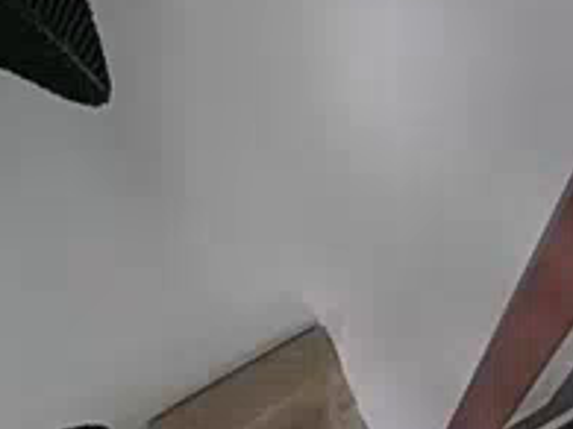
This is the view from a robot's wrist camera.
Does the point at (565, 142) sit beyond the 0.4 m mark from the camera? (Y/N)
Y
Depth reading at the point at (148, 286)? A rough figure will do. Tell me briefly.
Along the camera's viewing axis, the point at (148, 286) is 0.42 m out.
Compute the depth of the point at (330, 63) in camera coordinates. A rough figure will do. Tell me briefly.
The camera is separated from the point at (330, 63) by 0.37 m.
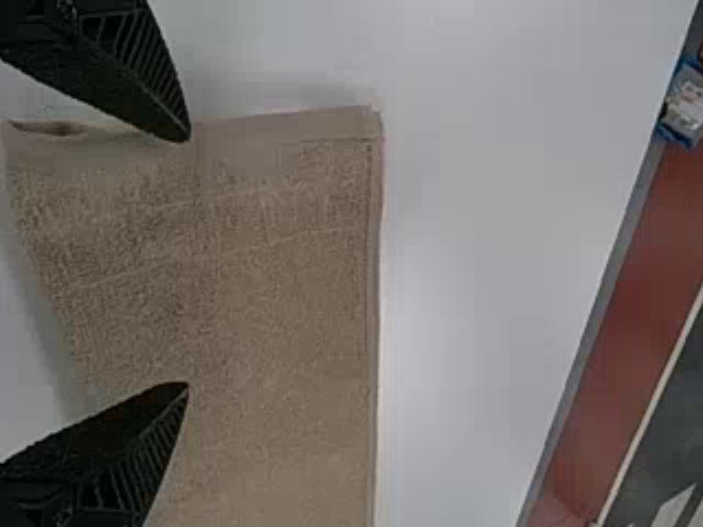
Does the point at (240, 317) sit beyond the 0.6 m mark from the camera? (Y/N)
N
Depth reading at the point at (308, 460)? A rough figure will do. Tell me briefly.
Along the camera's viewing axis, the point at (308, 460) is 0.34 m out.
Compute the depth of the point at (80, 279) in camera coordinates. A rough figure will do. Tell me briefly.
The camera is separated from the point at (80, 279) by 0.22 m.
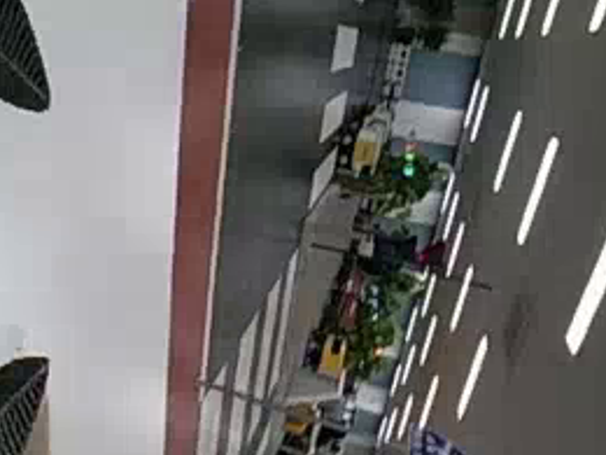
Does the point at (110, 33) sit beyond the 0.2 m mark from the camera? (Y/N)
Y
Depth reading at the point at (276, 253)? A rough figure will do. Tell me briefly.
Along the camera's viewing axis, the point at (276, 253) is 5.61 m out.
Compute the depth of the point at (273, 36) in camera coordinates. A rough figure will do. Tell me briefly.
The camera is separated from the point at (273, 36) by 3.71 m.
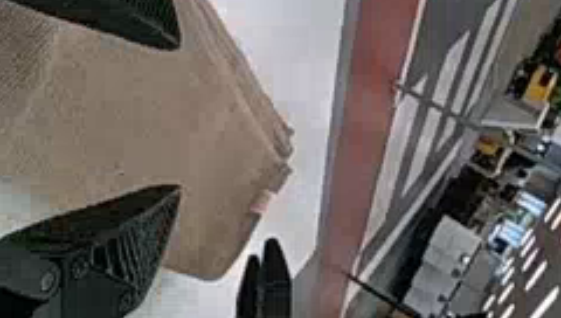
Does the point at (384, 36) sit beyond the 2 m mark from the camera? (Y/N)
Y
Depth reading at the point at (403, 242)? A rough figure will do. Tell me briefly.
Along the camera's viewing axis, the point at (403, 242) is 7.80 m out.
Compute the depth of the point at (407, 118) in camera coordinates. A rough figure will do. Tell me briefly.
The camera is separated from the point at (407, 118) by 4.41 m.
